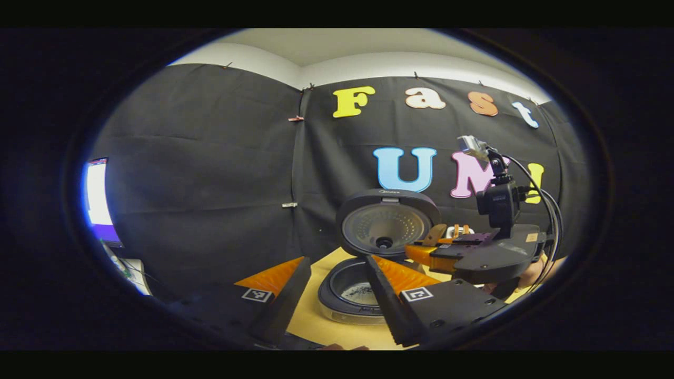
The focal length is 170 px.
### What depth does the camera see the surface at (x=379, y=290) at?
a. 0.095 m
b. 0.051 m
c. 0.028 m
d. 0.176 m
a

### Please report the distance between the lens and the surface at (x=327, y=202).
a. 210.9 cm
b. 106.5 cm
b

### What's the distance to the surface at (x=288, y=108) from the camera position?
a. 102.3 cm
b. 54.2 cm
a

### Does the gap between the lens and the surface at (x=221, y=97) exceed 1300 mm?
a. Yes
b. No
b

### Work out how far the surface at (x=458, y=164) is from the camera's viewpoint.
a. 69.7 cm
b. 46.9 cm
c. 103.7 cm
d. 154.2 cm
a

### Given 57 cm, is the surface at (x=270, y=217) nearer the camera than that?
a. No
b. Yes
a

